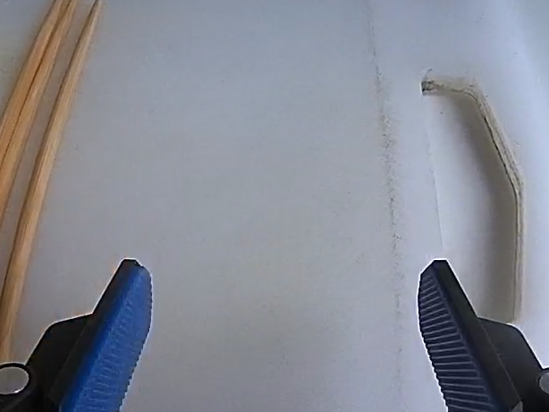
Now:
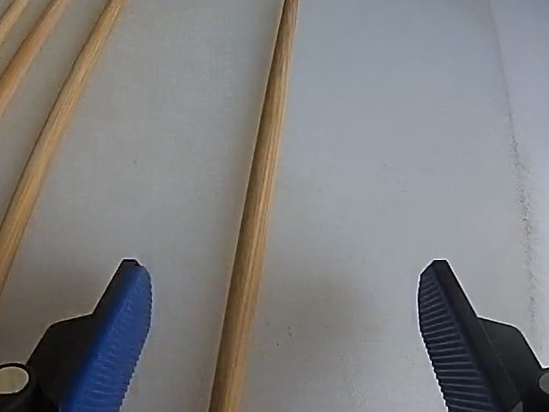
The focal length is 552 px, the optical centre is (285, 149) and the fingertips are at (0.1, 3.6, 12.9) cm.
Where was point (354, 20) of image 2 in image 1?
[247, 5]
